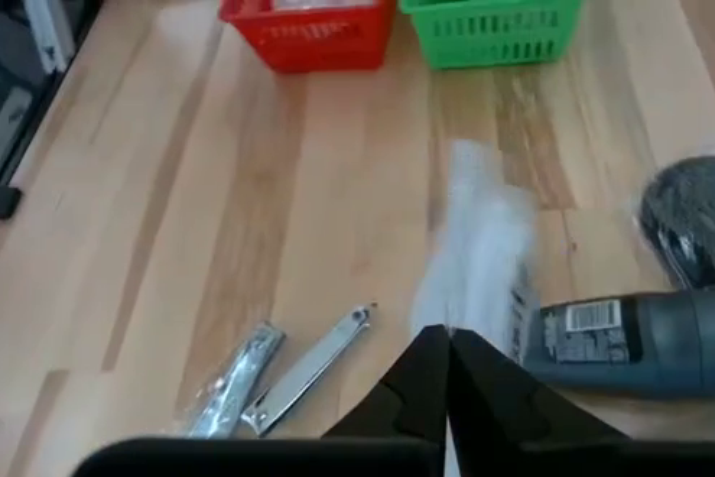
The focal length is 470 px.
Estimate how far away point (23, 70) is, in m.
0.42
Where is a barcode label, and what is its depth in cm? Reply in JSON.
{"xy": [592, 317], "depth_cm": 20.0}
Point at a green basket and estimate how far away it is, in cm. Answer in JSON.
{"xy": [477, 33], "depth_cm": 29.2}
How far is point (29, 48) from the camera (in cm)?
43.2
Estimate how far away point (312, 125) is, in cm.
32.7
